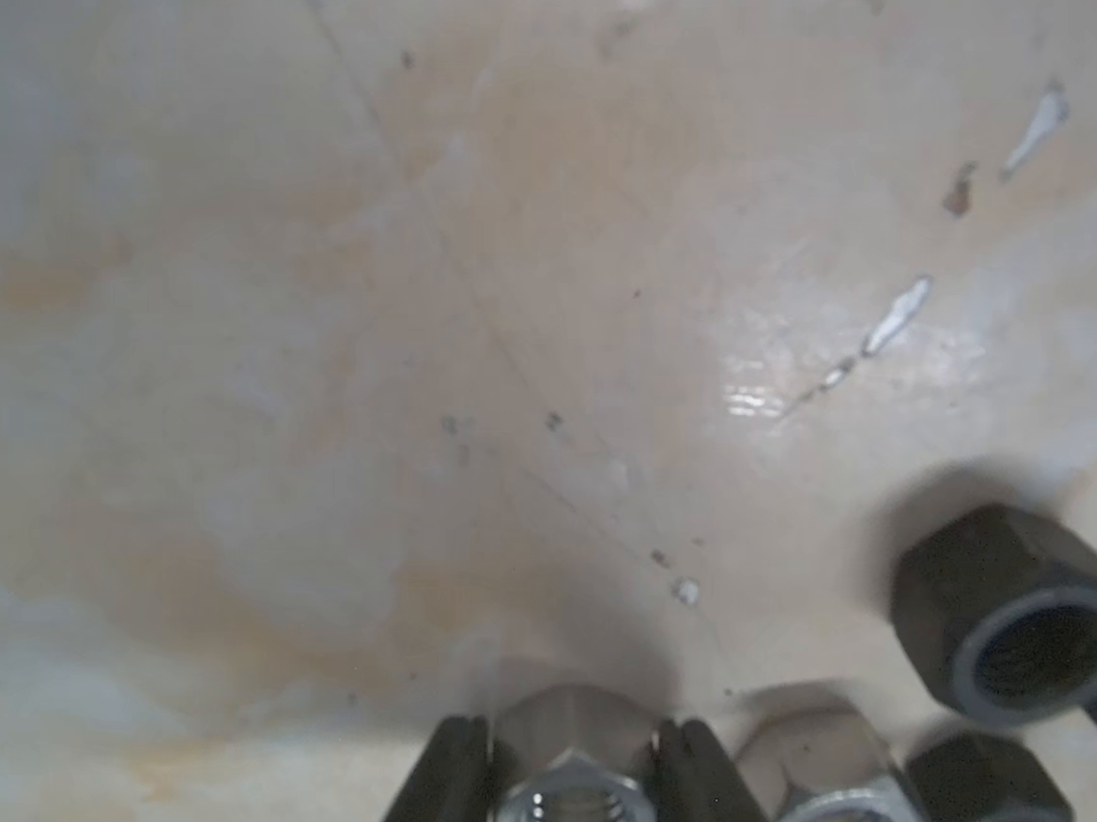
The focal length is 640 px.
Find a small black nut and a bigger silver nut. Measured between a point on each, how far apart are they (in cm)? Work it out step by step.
Small black nut: at (995, 810), depth ≈ 9.6 cm
Bigger silver nut: at (572, 742), depth ≈ 8.8 cm
Gap in the image plane ≈ 6.4 cm
Depth gap = 9.6 - 8.8 = 0.8 cm
Straight-line distance = sqrt(gap in the image plane^2 + depth gap^2) = sqrt(6.4^2 + 0.8^2) = 6.4 cm
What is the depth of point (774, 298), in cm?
7.2
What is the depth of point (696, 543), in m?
0.086
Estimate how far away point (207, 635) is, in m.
0.089
